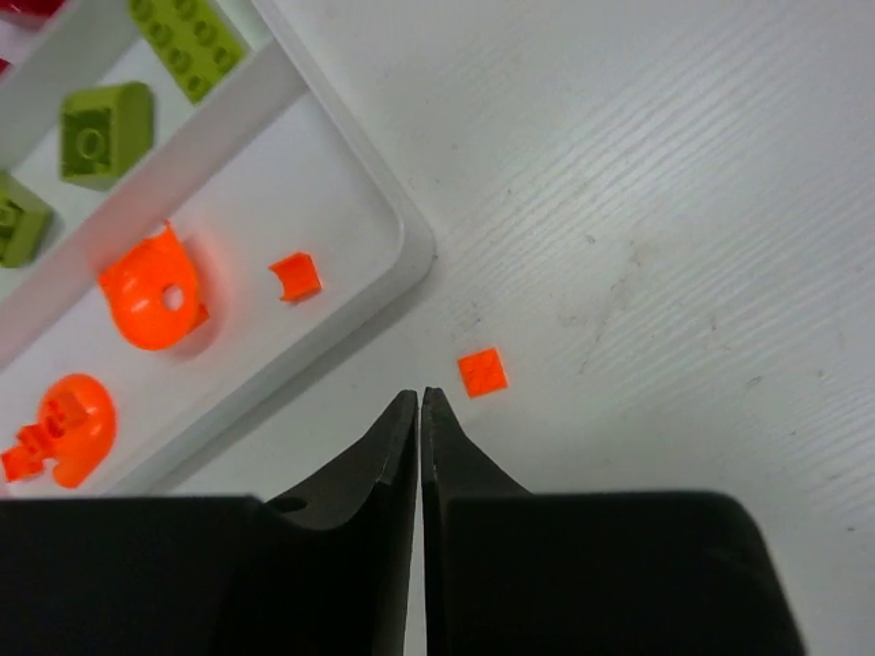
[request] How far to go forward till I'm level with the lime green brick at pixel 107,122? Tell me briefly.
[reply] 14.5 centimeters.
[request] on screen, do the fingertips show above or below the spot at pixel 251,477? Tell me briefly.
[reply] In the image, the fingertips are above the spot at pixel 251,477.
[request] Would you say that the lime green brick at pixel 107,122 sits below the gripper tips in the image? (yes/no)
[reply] No.
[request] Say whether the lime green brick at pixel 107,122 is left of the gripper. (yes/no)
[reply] Yes
